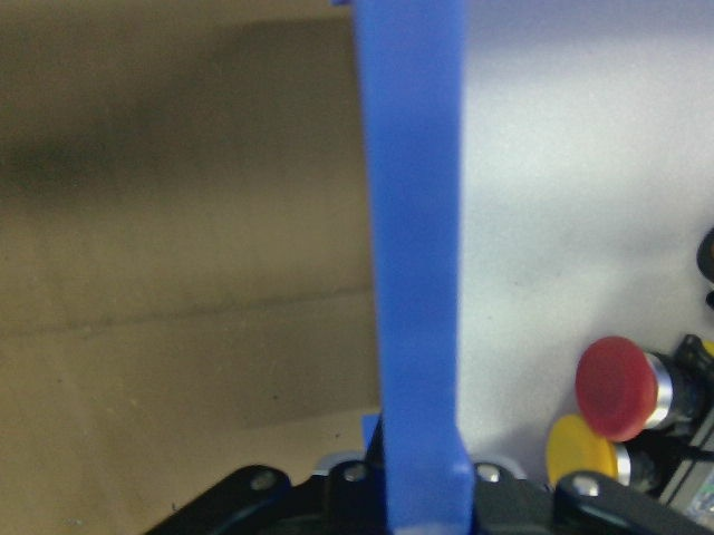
**Which one is more distant from the lens: point (105, 253) or point (321, 484)?**
Point (105, 253).

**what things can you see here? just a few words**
blue strip, brown cardboard-like surface, pale surface, round coloured caps, black gripper parts

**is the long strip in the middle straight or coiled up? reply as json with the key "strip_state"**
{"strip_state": "straight"}

**Estimate the camera's range to point (271, 507).**
4.0 in.

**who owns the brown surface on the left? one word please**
unknown

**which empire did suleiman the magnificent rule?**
the ottoman empire

**How far does the yellow cap at pixel (580, 451) lie from the point of view of this shot?**
11.7 in.

**What is the distance between the camera and the red cap at pixel (616, 386)?**
11.1 in.

